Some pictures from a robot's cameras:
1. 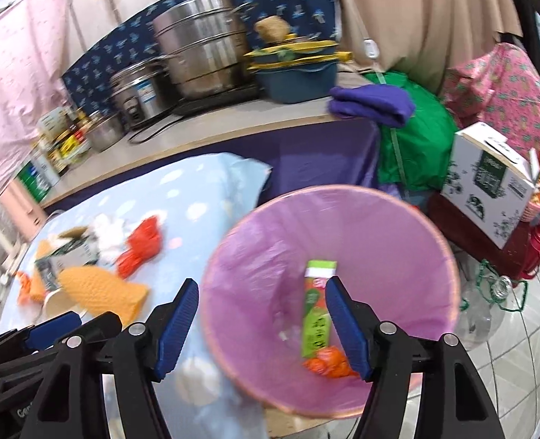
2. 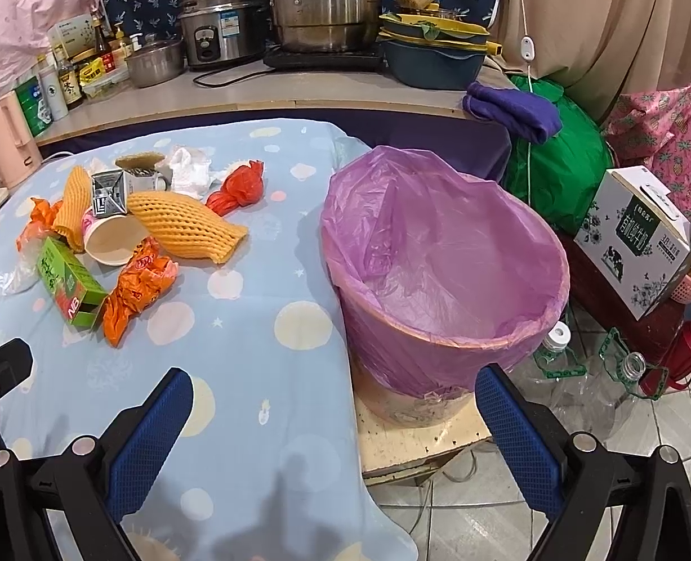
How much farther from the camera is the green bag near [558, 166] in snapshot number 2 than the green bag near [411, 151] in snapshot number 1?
0.104 meters
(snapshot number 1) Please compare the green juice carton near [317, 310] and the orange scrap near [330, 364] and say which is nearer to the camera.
the orange scrap
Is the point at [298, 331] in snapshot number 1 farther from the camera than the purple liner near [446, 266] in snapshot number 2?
no
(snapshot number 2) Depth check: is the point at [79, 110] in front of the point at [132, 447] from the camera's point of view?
no
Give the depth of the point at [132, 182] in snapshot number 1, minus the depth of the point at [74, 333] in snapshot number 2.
0.207 meters
